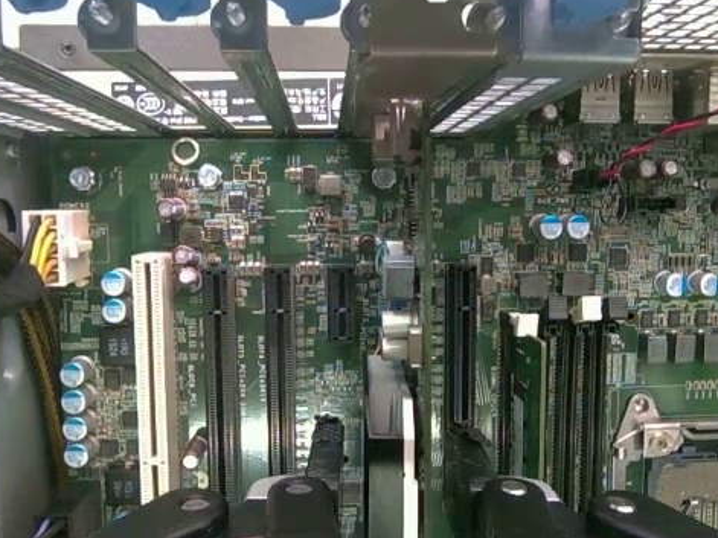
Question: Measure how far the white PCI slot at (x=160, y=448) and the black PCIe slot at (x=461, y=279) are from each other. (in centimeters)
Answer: Roughly 11.3 centimeters.

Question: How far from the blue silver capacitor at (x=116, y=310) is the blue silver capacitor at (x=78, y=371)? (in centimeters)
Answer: Roughly 2.4 centimeters.

